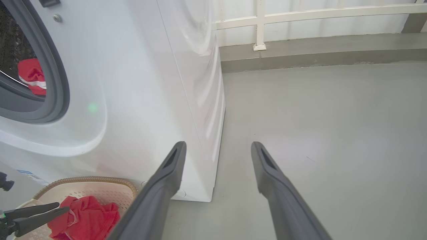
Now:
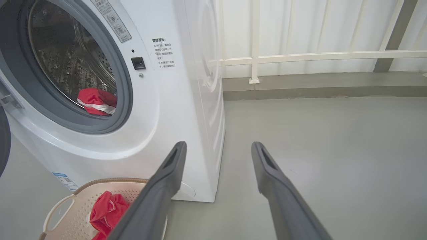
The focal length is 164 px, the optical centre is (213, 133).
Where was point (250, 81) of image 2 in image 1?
[254, 47]
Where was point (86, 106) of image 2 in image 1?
[30, 85]
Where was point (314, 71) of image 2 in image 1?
[331, 33]
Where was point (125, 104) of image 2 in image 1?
[55, 75]
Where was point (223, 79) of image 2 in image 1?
[221, 47]
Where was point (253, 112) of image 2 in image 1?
[259, 85]
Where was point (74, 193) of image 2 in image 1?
[35, 197]
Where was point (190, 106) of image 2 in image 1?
[150, 70]
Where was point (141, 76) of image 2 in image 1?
[58, 19]
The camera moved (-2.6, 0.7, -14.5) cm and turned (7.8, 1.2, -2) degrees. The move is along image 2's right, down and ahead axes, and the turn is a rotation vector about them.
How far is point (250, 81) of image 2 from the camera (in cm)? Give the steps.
Match in image 1: (254, 47)
Lens distortion: small
Corrected for the turn = (254, 47) rotated by (-7.8, -1.2, 2) degrees = (251, 75)
Parallax in y = 75 − 81 = -6 px, too small to triangulate
Depth ≈ 123.6 cm
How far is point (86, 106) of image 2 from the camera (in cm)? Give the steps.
Match in image 1: (30, 85)
Lens distortion: too large to triangulate
Depth ≈ 49.2 cm
